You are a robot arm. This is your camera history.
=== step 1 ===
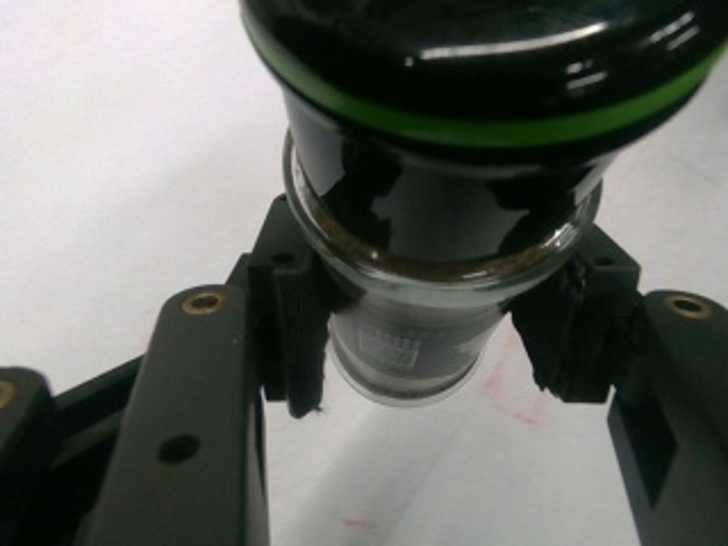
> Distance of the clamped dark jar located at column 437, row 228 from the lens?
0.065 metres
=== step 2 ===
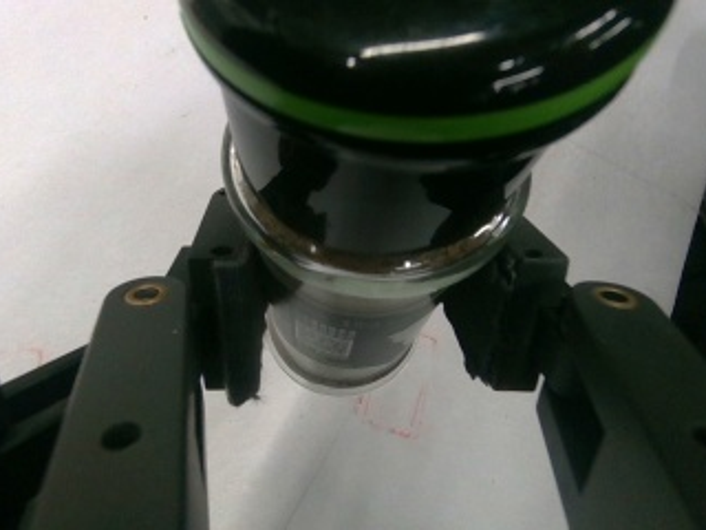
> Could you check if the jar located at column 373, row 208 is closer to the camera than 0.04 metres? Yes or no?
no
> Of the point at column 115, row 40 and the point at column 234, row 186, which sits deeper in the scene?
the point at column 115, row 40
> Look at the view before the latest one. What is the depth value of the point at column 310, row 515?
0.184 metres
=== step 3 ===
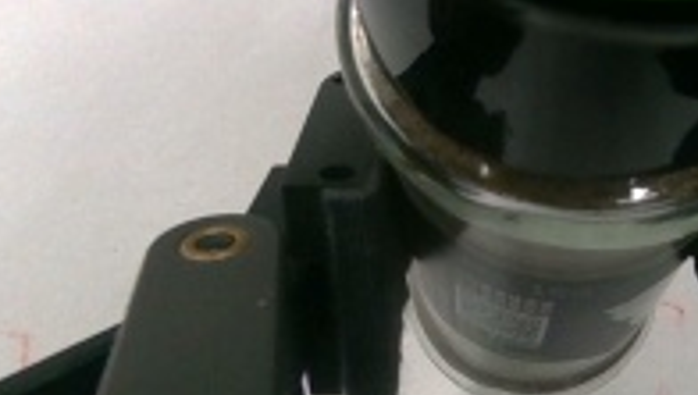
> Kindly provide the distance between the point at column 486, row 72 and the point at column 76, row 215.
0.170 metres
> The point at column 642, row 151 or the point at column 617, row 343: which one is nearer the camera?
the point at column 642, row 151
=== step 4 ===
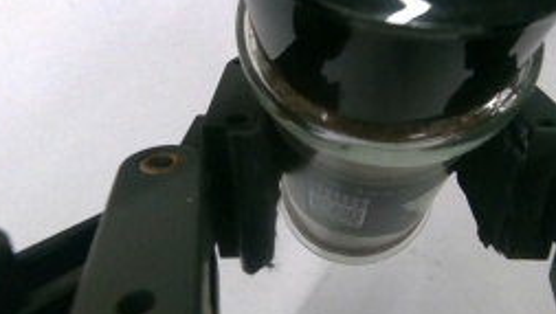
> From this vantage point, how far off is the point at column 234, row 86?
0.100 metres
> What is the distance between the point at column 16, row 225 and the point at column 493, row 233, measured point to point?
0.200 metres
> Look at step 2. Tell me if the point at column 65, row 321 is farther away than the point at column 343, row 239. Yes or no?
yes
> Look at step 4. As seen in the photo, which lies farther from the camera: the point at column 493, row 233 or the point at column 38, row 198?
the point at column 38, row 198
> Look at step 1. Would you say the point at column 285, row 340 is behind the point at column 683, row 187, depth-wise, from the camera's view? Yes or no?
no
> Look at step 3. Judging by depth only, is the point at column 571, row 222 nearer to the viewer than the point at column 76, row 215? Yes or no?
yes
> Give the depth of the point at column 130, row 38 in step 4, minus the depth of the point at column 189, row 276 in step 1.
0.034 metres
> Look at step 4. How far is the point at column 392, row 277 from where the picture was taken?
0.202 metres
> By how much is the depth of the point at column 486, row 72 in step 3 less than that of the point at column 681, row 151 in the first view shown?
0.225 metres
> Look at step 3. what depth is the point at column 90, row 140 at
0.221 metres
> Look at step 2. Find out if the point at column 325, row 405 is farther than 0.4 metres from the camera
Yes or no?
no
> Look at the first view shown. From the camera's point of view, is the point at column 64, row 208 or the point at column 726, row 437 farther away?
the point at column 64, row 208
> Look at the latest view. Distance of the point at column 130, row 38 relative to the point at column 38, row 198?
0.091 metres
